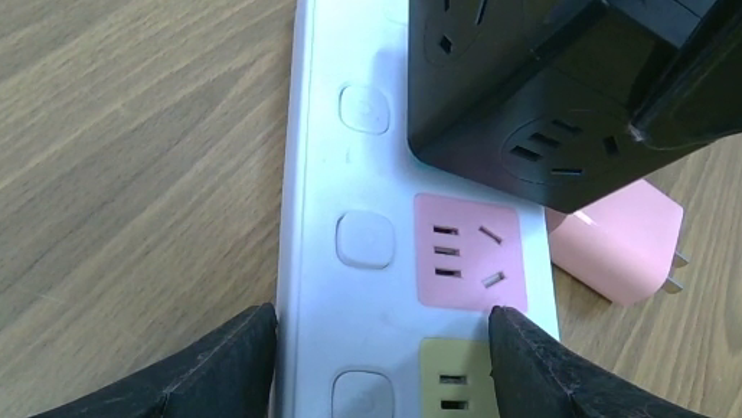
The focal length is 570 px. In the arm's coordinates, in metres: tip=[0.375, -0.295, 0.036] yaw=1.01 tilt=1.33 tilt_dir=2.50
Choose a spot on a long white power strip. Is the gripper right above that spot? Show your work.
Long white power strip: pixel (359, 241)
Going straight down, the gripper lands at: (382, 317)
Offset right in the image ≈ -0.008 m
Offset up in the image ≈ 0.017 m
Image right, in the arm's axes = (cos(yaw), sin(yaw)) = (cos(1.01), sin(1.01)) = (0.532, 0.847)
Image up, in the arm's axes = (-sin(yaw), cos(yaw)) = (-0.847, 0.532)
Move = offset right × image right + offset up × image up = -0.008 × (0.532, 0.847) + 0.017 × (-0.847, 0.532) = (-0.019, 0.002) m
Target = tip + move = (0.375, -0.295) + (-0.019, 0.002) = (0.356, -0.293) m
Length of the move = √((-0.019)² + 0.002²) = 0.019 m
Lined up (within 0.02 m)? 0.019 < 0.02, so yes
